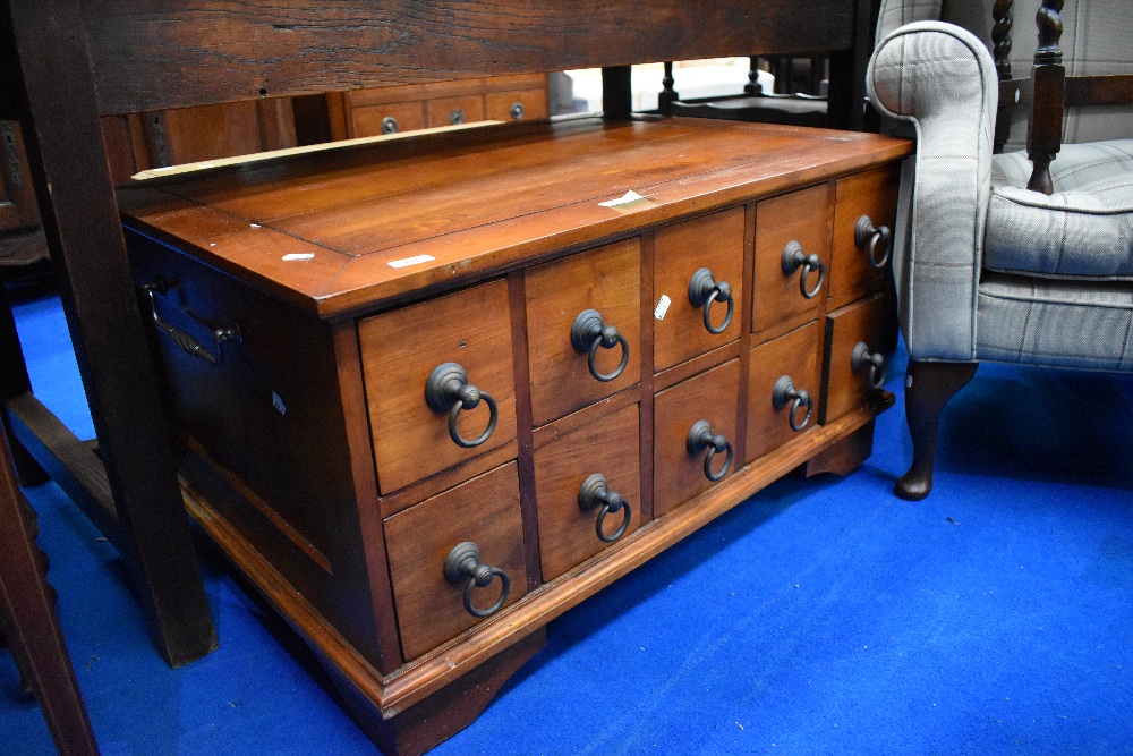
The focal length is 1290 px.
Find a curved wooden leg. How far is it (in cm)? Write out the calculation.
Position in the image: (928, 417)
Edges: (909, 500), (940, 363)
Size in the image = √((940 − 909)² + (500 − 363)²) = 140 px
Physical size ≈ 18.7 cm
Distance from the camera = focal length × physical size / size in the image = 1290 × 18.7 / 140 = 172.3 cm
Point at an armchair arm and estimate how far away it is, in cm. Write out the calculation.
Position in the image: (940, 178)
Edges: (934, 22), (944, 358)
Size in the image = √((944 − 934)² + (358 − 22)²) = 336 px
Physical size ≈ 41.5 cm
Distance from the camera = focal length × physical size / size in the image = 1290 × 41.5 / 336 = 159.3 cm
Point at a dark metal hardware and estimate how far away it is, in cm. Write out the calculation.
Position in the image: (182, 334)
Edges: (142, 289), (223, 353)
Size in the image = √((223 − 142)² + (353 − 289)²) = 103 px
Physical size ≈ 10.8 cm
Distance from the camera = focal length × physical size / size in the image = 1290 × 10.8 / 103 = 135.3 cm
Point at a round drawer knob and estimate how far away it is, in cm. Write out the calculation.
Position in the image: (458, 399)
Edges: (435, 367), (486, 440)
Size in the image = √((486 − 435)² + (440 − 367)²) = 89 px
Physical size ≈ 8.3 cm
Distance from the camera = focal length × physical size / size in the image = 1290 × 8.3 / 89 = 120.3 cm
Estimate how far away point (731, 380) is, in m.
1.543
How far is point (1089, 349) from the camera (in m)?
1.602
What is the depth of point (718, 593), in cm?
156.4
